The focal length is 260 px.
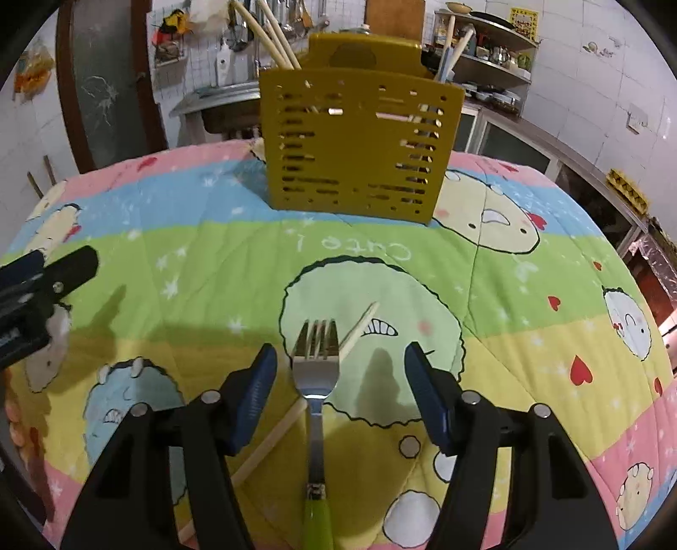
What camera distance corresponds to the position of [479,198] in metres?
0.26

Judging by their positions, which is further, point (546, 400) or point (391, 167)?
point (391, 167)

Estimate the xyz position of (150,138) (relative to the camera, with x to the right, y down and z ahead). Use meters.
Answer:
(-1.091, -0.809, 1.050)

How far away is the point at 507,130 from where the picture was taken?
1.01m

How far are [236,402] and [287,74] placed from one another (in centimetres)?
19.7

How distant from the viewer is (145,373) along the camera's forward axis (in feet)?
0.39

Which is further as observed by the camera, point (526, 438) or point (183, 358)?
point (183, 358)

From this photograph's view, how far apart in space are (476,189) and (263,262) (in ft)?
0.83

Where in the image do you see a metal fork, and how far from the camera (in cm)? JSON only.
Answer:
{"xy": [316, 359], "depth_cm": 12.8}

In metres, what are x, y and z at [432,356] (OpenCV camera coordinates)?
(0.055, 0.046, 0.143)

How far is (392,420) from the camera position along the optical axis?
11.8 centimetres

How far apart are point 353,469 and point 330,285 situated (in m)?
0.11

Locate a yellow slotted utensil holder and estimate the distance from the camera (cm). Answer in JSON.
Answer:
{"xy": [355, 144], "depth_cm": 18.4}

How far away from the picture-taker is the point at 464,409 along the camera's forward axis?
69 millimetres

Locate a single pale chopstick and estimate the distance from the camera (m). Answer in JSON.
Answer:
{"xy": [287, 423], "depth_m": 0.114}

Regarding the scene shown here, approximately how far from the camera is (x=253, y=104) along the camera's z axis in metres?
0.81

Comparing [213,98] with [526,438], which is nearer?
[526,438]

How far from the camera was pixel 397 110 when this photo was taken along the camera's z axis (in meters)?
0.16

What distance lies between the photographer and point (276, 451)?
10.4 cm

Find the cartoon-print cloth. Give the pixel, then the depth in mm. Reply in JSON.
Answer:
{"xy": [211, 275], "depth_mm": 174}

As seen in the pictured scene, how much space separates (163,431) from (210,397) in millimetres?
22
